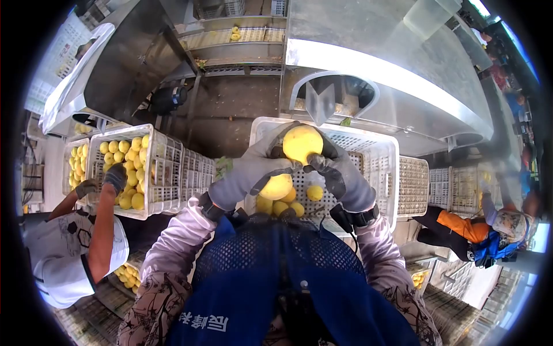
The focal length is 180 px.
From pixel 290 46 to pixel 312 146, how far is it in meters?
0.184

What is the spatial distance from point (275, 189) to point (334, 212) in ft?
0.471

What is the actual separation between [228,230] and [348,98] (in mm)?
481

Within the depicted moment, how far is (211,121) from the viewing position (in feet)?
4.996

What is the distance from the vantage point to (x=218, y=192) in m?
0.292

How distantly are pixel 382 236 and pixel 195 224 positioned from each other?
1.213ft

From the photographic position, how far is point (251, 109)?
152.7 centimetres

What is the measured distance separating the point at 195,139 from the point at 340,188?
167.5cm

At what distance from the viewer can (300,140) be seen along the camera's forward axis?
11.70 inches

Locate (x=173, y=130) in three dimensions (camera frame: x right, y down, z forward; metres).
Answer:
(-0.785, -0.337, 1.041)

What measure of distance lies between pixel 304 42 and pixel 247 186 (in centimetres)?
27.2

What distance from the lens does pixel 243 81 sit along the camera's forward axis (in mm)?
1528

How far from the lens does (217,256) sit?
0.784 ft

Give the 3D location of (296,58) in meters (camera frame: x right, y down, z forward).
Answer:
(0.021, -0.206, 0.255)

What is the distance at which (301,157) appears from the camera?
308mm

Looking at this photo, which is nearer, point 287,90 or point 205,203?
point 205,203

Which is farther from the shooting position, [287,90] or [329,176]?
[287,90]

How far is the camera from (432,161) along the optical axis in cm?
114.1

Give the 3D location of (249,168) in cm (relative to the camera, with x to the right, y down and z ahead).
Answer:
(-5.9, -1.5, 29.8)

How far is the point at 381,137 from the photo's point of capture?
22.44 inches
